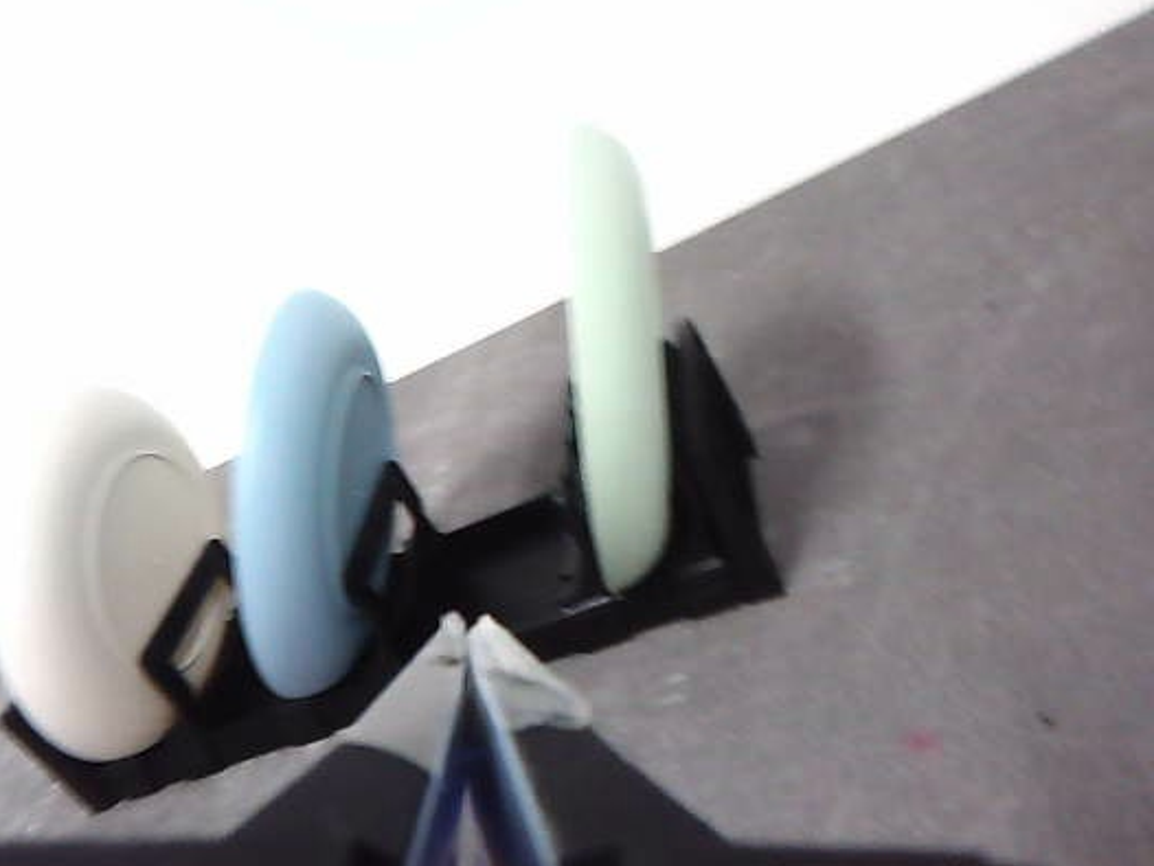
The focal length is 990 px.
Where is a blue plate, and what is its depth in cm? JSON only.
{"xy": [317, 450], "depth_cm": 41.8}
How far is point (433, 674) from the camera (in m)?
0.112
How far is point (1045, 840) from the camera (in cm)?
27.6
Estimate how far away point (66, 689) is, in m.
0.474
